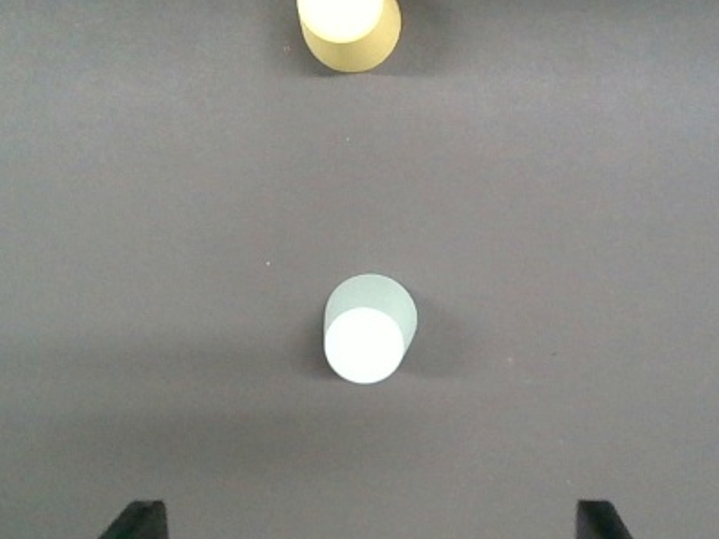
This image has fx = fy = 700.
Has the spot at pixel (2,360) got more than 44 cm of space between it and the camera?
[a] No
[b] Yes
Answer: [b] Yes
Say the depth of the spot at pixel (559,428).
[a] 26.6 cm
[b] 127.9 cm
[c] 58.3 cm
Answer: [c] 58.3 cm
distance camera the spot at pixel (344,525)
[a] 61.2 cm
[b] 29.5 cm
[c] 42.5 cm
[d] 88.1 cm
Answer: [a] 61.2 cm
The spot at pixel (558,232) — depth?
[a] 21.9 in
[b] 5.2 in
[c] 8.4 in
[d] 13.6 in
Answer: [a] 21.9 in
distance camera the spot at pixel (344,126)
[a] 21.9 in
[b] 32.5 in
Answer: [a] 21.9 in
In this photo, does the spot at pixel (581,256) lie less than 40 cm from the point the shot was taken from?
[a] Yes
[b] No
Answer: [b] No
